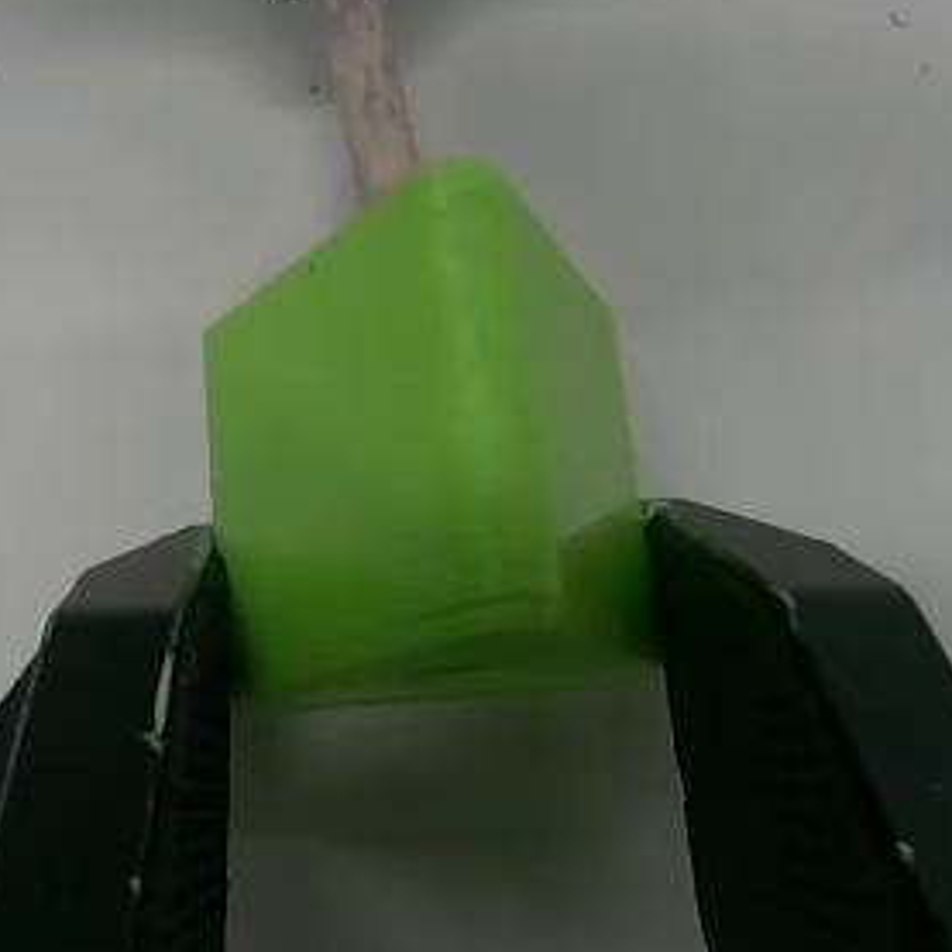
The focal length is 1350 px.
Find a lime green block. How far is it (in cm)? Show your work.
Pixel: (421, 417)
Endpoints: (391, 192), (447, 691)
Span in the image = sqrt((447 - 391)^2 + (691 - 192)^2) = 502 px
True span: about 3.2 cm
Distance from the camera = focal length * true span / span in the image = 1350 * 3.2 / 502 = 8.6 cm
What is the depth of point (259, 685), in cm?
8.9
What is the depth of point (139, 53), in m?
0.12
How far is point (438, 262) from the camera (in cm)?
8.2
